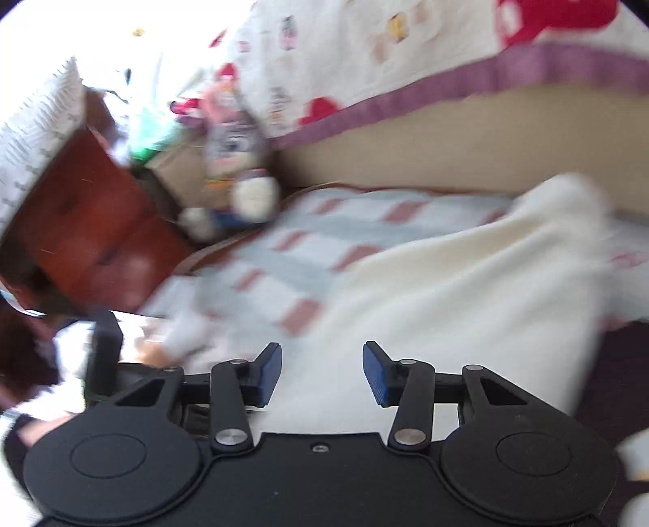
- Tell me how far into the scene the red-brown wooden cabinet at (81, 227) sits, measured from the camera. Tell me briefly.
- Depth: 584 mm.
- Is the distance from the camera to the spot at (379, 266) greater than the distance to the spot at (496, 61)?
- yes
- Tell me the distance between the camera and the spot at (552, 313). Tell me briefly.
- Close to 220 mm.
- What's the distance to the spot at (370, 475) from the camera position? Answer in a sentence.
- It's about 46 mm away.
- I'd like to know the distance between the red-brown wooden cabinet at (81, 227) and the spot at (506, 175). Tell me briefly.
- approx 930 mm
